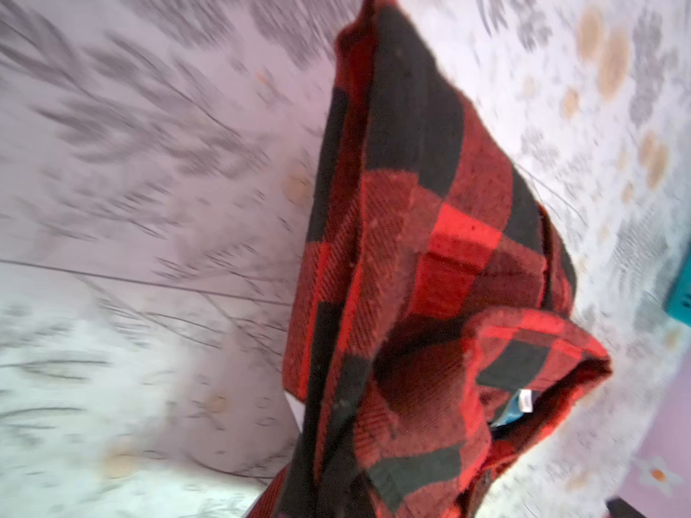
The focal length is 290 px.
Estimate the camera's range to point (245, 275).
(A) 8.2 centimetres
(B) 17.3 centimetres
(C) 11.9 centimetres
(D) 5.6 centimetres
C
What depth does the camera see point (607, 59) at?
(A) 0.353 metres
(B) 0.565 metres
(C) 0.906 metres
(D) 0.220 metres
D
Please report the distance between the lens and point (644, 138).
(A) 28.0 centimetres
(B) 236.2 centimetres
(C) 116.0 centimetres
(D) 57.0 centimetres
A
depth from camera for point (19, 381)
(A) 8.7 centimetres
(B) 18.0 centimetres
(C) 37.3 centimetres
A
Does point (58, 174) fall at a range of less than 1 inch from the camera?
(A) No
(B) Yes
A
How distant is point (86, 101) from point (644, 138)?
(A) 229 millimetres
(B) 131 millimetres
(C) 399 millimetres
C
